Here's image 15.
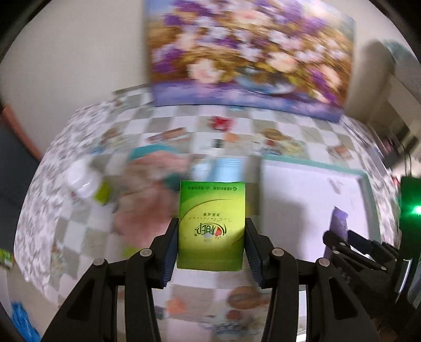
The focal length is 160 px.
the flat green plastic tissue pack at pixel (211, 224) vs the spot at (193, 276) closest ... the flat green plastic tissue pack at pixel (211, 224)
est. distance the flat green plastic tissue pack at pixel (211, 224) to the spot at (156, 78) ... 43.1 centimetres
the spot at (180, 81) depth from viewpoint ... 37.0 centimetres
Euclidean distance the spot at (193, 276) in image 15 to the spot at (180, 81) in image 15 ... 44.3 centimetres
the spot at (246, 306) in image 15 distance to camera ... 18.5 centimetres
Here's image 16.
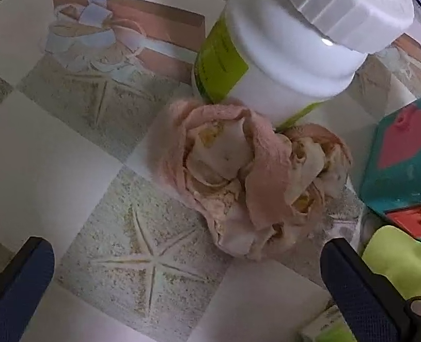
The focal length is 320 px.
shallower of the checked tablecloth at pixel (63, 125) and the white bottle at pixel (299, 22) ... the white bottle
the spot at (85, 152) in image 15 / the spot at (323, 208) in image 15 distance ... 59.8 centimetres
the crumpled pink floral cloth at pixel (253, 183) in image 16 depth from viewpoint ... 12.5 centimetres
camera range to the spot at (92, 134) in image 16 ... 13.8 centimetres
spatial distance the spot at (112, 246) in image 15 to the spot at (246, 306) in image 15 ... 24.6 centimetres
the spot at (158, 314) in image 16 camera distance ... 13.0 centimetres
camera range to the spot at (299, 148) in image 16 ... 13.3 centimetres
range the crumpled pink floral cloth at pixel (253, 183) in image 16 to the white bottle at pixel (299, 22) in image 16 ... 6.4 centimetres
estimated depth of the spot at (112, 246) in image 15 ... 23.4 centimetres
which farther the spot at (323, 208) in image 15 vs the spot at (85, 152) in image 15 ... the spot at (85, 152) in image 15
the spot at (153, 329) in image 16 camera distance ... 12.8 centimetres
